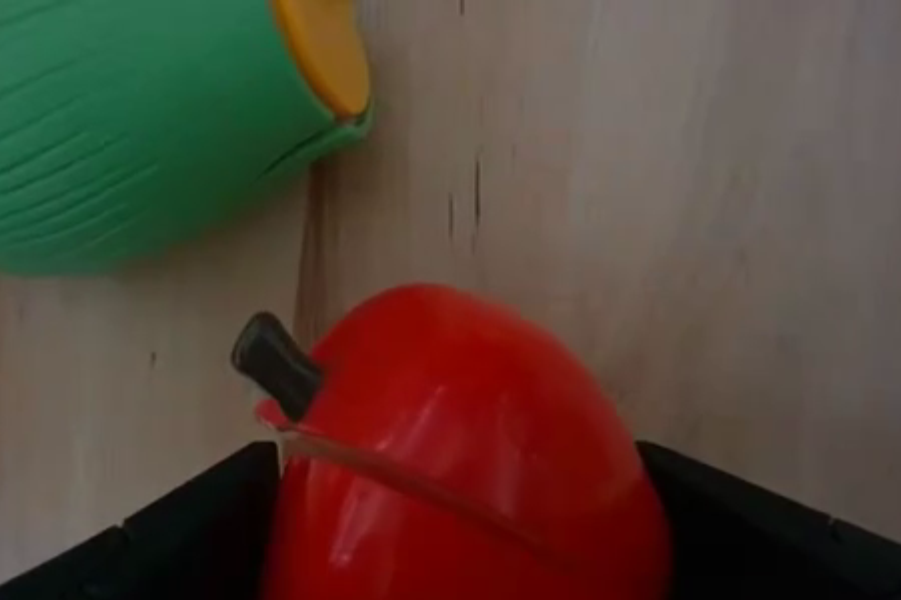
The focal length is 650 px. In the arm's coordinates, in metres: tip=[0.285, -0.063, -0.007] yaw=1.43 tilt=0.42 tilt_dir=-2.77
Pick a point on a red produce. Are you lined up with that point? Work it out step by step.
Red produce: pixel (465, 531)
Spot straight below the gripper: (456, 479)
Gap right in the picture ≈ 0.006 m
Gap up in the picture ≈ 0.000 m
Picture right, in the arm's axes = (cos(yaw), sin(yaw)) = (cos(1.43), sin(1.43)) = (0.140, 0.990)
Picture up, in the arm's axes = (-sin(yaw), cos(yaw)) = (-0.990, 0.140)
Move = gap right × picture right + gap up × picture up = 0.006 × (0.140, 0.990) + 0.000 × (-0.990, 0.140) = (0.001, 0.006) m
Goal = tip + move = (0.285, -0.063) + (0.001, 0.006) = (0.286, -0.057) m
Distance to move = √(0.001² + 0.006²) = 0.006 m
Lined up (within 0.02 m)? 0.006 < 0.02, so yes
